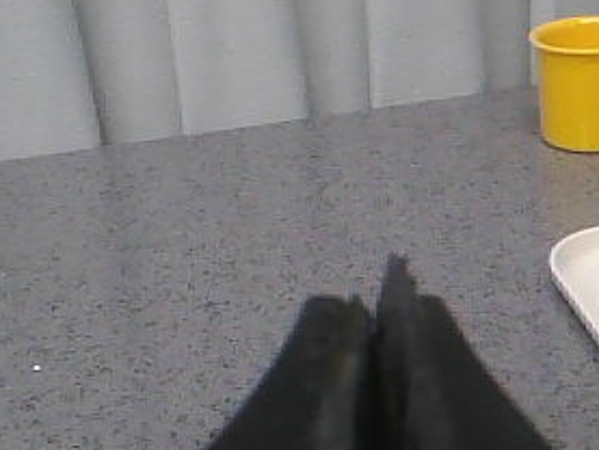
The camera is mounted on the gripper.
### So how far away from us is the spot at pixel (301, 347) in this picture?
About 4.2 in from the camera.

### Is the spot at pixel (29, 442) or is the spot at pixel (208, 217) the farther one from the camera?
The spot at pixel (208, 217) is the more distant one.

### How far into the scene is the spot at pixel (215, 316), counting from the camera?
I'd estimate 20.5 in.

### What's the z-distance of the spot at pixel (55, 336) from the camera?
Roughly 20.6 in from the viewpoint.

